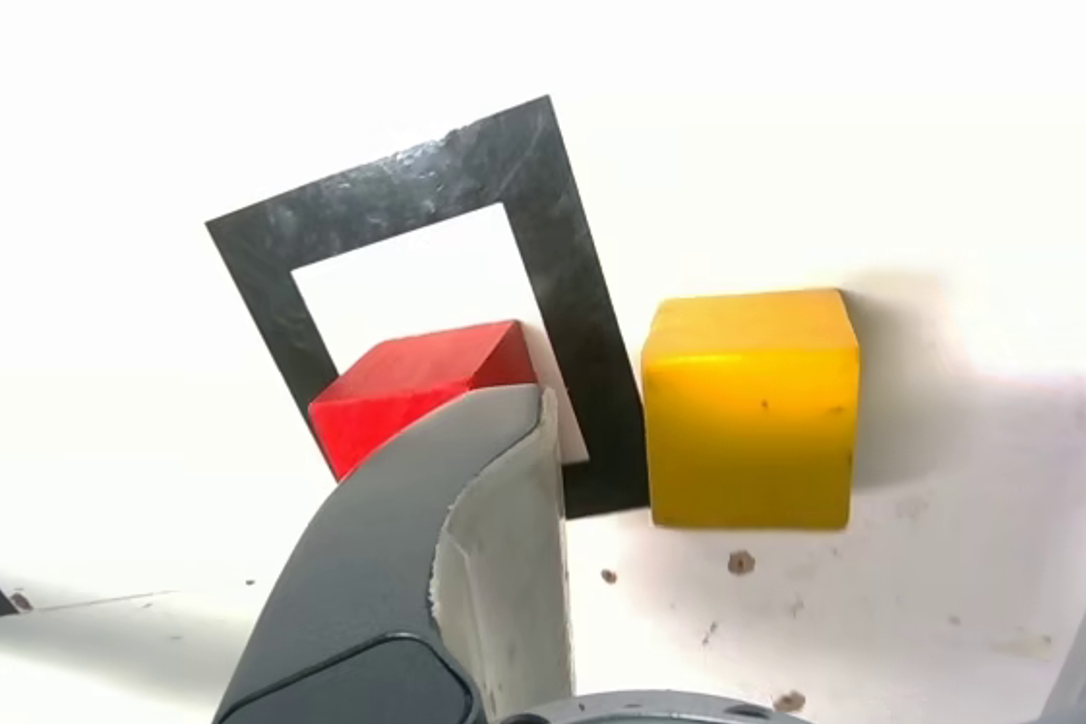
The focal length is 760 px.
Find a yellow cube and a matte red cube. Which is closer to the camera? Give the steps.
Yellow cube: pixel (752, 378), depth ≈ 14.1 cm
Matte red cube: pixel (403, 378), depth ≈ 16.9 cm
Depths: 14.1 < 16.9
Closer: yellow cube
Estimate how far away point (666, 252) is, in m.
0.173
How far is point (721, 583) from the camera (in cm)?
21.5
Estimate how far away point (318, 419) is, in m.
0.169
